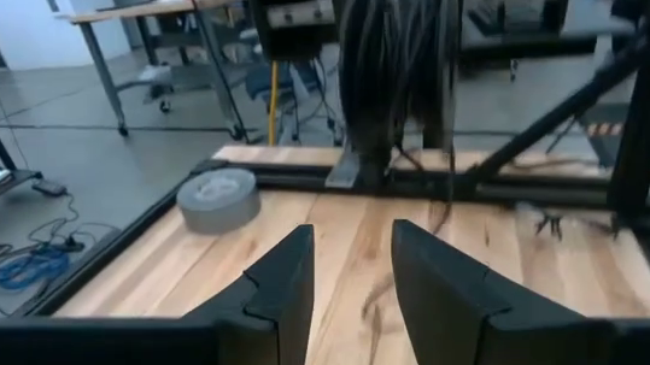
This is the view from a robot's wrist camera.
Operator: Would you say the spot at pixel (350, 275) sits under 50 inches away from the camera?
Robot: Yes
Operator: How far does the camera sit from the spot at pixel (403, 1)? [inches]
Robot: 7.8 inches
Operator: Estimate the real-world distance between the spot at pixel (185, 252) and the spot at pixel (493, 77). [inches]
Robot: 137.1 inches
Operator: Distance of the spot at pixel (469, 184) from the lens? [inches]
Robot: 25.1 inches
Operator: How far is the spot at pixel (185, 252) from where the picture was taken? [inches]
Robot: 24.8 inches
